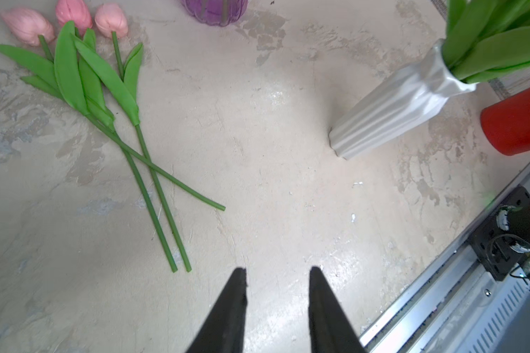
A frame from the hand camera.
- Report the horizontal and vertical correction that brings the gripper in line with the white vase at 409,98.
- Right: 127 millimeters, up: 22 millimeters.
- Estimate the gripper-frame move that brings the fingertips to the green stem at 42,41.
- Left: 271 millimeters, up: 66 millimeters, forward: 230 millimeters.
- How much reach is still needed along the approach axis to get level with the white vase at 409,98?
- 165 millimeters.
